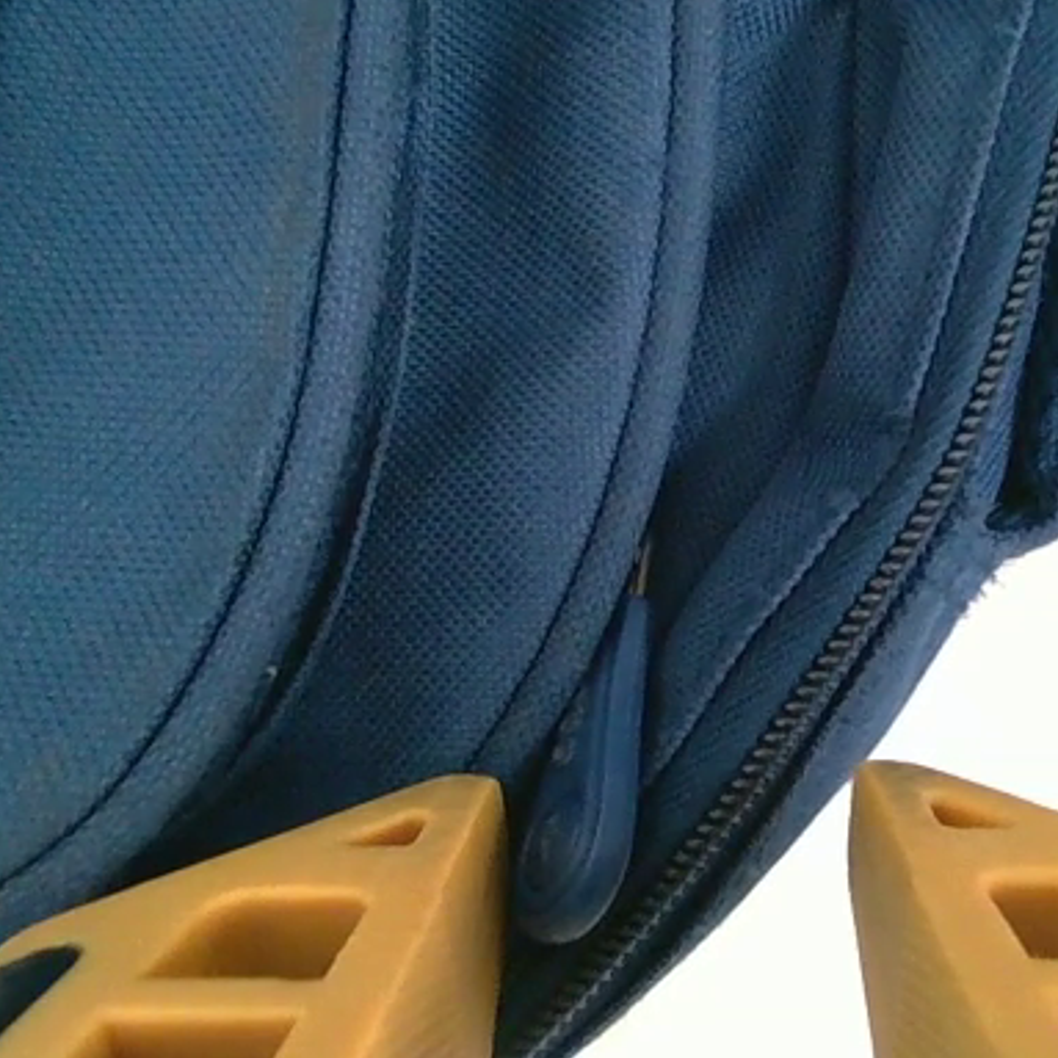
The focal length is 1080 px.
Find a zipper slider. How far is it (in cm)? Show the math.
Position in the image: (575, 849)
Edge pixels: (548, 944), (648, 608)
Size in pixels = sqrt((648 - 548)^2 + (944 - 608)^2) = 351 px
True size: about 2.9 cm
Distance = focal length * true size / size in pixels = 1080 * 2.9 / 351 = 8.9 cm
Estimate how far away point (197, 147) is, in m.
0.084
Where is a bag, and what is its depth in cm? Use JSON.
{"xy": [368, 205], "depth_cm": 8.4}
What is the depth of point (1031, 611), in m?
0.178
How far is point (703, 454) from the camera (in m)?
0.107
